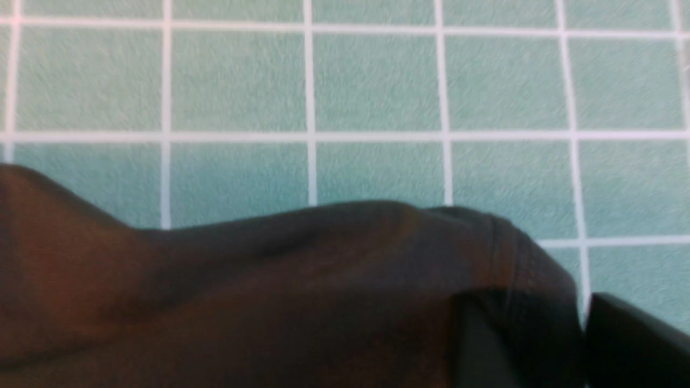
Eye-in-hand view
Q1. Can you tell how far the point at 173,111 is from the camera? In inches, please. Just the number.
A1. 6.4

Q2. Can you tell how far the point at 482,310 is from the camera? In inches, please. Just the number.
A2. 4.0

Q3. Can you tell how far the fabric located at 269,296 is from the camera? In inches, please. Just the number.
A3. 5.4

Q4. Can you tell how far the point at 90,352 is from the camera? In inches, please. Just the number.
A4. 5.4

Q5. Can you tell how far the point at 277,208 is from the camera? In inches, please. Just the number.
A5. 6.4

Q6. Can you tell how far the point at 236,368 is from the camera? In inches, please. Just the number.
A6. 5.4

